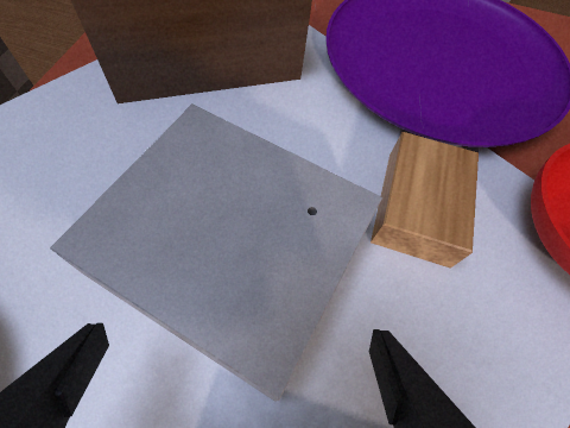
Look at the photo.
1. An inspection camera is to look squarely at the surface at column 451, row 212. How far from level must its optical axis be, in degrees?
90 degrees.
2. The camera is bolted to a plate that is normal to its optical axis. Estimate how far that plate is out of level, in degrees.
29 degrees.
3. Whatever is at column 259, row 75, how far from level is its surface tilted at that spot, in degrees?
90 degrees.
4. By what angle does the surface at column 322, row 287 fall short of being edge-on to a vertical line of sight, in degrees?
90 degrees.
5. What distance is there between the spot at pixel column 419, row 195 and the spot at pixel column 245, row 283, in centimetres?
9 cm.
